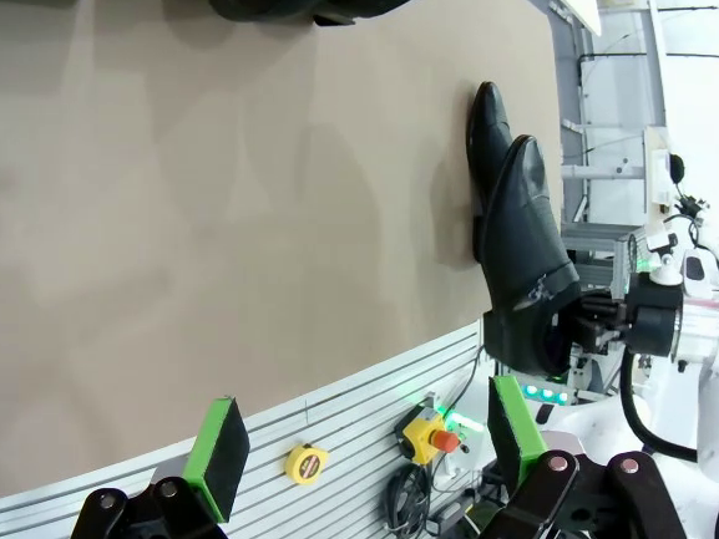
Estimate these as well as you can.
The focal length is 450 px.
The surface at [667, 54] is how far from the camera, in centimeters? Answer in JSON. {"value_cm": 309.9}
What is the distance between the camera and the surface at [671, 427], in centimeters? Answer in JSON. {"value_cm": 280.8}
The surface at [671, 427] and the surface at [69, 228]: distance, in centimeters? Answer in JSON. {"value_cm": 387.7}
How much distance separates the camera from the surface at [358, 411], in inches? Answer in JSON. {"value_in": 28.5}
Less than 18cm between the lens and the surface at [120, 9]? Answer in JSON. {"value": false}
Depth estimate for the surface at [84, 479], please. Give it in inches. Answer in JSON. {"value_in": 16.1}
